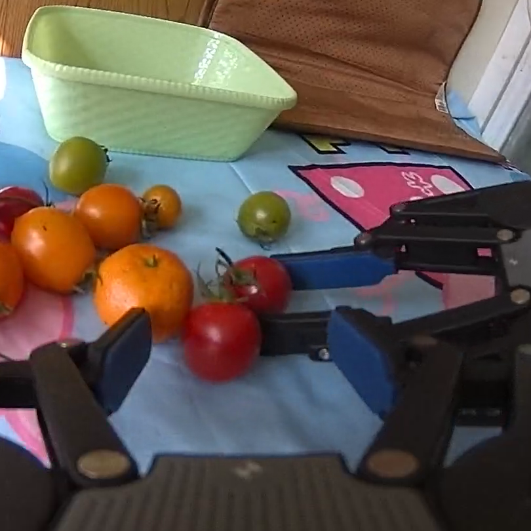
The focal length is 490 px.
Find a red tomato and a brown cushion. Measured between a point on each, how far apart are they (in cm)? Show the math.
Red tomato: at (223, 332), depth ≈ 16.4 cm
Brown cushion: at (354, 4), depth ≈ 50.6 cm
Difference in the image plane ≈ 29.7 cm
Depth difference = 50.6 - 16.4 = 34.2 cm
Straight-line distance = √(difference in the image plane² + depth difference²) = √(29.7² + 34.2²) = 45.3 cm
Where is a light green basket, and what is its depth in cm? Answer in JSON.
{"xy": [136, 84], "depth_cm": 24.8}
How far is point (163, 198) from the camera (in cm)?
23.2
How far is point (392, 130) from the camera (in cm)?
46.4
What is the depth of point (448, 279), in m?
0.282
